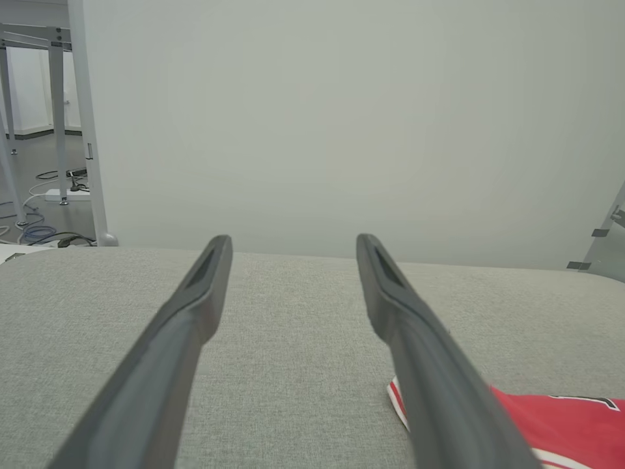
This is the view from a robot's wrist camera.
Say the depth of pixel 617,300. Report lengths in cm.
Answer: Estimated at 53.9cm.
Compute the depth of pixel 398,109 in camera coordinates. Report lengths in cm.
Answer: It's 64.3cm away.
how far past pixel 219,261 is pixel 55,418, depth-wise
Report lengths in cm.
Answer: My estimate is 13.1cm.
